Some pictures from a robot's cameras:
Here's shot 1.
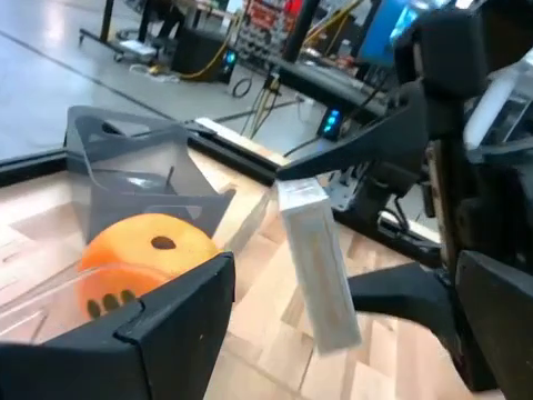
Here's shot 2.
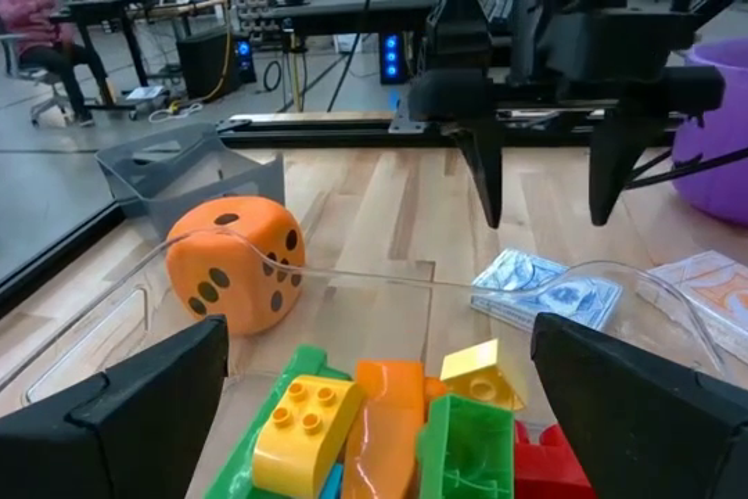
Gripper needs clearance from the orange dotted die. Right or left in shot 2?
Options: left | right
right
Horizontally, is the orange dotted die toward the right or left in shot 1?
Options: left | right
left
